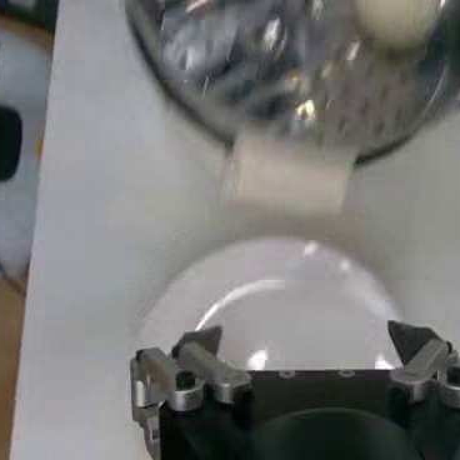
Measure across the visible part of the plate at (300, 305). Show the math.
Real size ≈ 26.1 cm
Edge pixels: (159, 303), (393, 303)
Apparent size = 393 - 159 = 234 px
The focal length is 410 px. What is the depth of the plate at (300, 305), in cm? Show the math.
Depth = focal length · real size / apparent size = 410 · 26.1 / 234 = 45.7 cm
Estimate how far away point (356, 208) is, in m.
0.50
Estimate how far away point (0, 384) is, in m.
1.04
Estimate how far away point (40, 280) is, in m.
0.43
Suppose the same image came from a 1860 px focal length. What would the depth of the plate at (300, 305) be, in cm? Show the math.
Depth = focal length · real size / apparent size = 1860 · 26.1 / 234 = 207.5 cm
